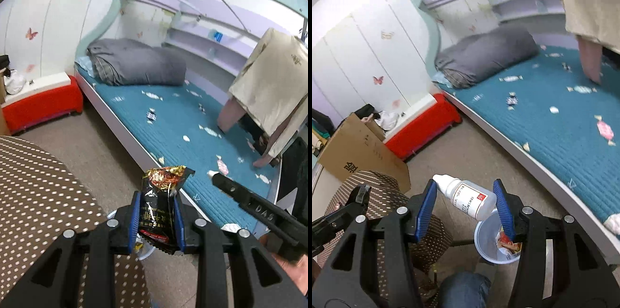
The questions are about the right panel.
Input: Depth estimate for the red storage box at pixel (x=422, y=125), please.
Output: 1.365 meters
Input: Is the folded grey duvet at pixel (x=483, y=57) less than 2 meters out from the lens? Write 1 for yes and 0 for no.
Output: 1
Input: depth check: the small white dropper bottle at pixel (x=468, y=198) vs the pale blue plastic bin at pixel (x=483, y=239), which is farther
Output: The pale blue plastic bin
